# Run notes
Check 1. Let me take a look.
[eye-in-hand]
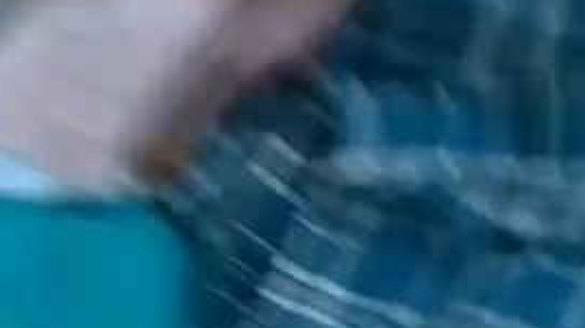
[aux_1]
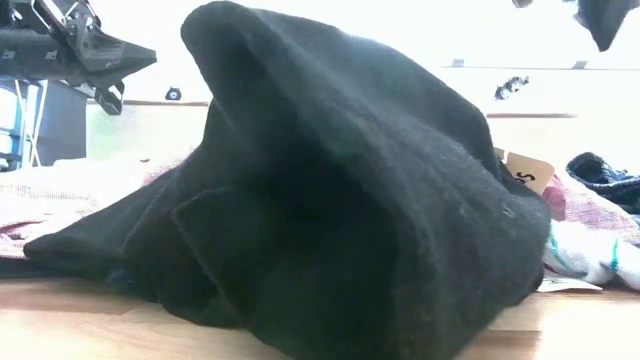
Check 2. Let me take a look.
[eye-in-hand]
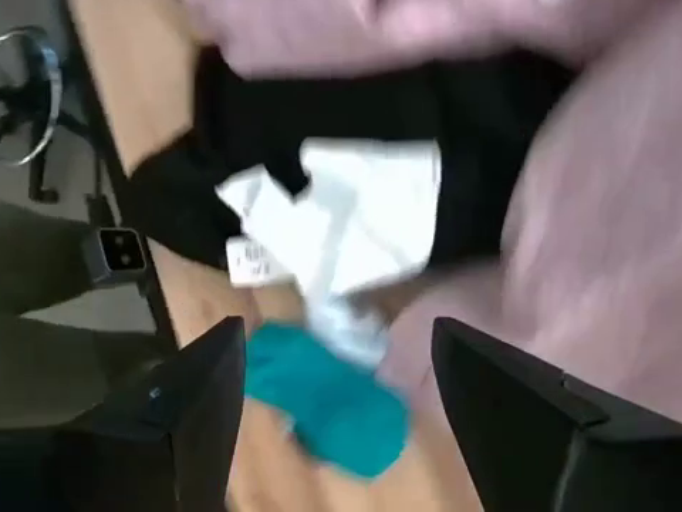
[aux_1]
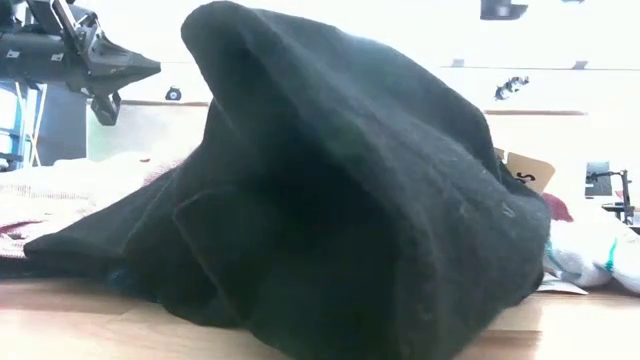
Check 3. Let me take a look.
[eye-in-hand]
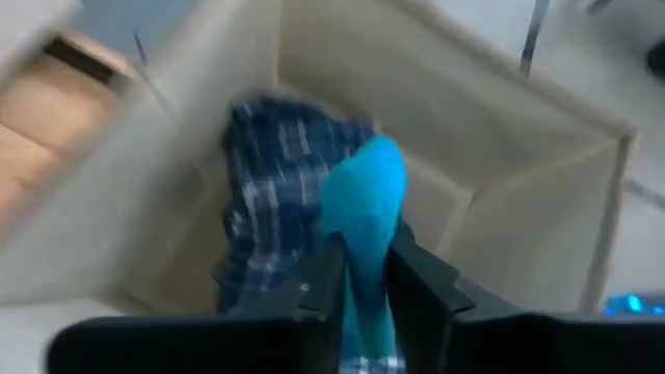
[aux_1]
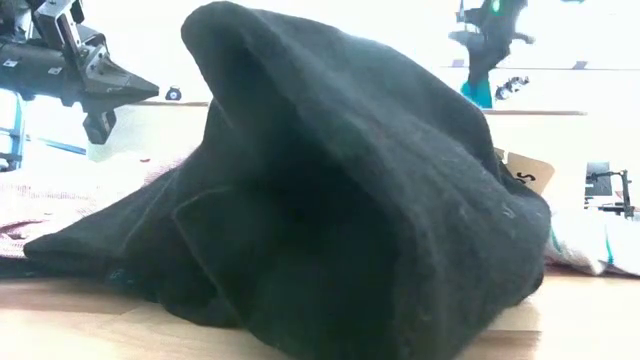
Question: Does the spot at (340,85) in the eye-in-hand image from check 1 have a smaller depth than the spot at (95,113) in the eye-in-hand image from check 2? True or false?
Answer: true

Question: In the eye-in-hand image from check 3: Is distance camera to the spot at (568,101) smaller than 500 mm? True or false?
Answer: true

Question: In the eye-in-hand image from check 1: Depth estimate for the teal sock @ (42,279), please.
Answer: 333 mm

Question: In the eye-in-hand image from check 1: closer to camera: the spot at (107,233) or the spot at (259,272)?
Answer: the spot at (259,272)

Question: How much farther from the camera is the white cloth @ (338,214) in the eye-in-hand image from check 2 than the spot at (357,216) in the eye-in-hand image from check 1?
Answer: 41 mm

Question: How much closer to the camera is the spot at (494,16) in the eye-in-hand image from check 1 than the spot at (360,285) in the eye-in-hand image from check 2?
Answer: 59 mm

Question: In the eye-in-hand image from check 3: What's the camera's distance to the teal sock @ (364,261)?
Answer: 99 mm

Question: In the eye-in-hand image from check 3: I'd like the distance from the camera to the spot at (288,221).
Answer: 270 mm

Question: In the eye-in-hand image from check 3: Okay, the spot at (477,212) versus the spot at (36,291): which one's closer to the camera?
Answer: the spot at (36,291)

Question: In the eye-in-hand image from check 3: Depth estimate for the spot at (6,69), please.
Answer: 362 mm

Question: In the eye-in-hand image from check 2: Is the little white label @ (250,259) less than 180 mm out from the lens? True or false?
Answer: false

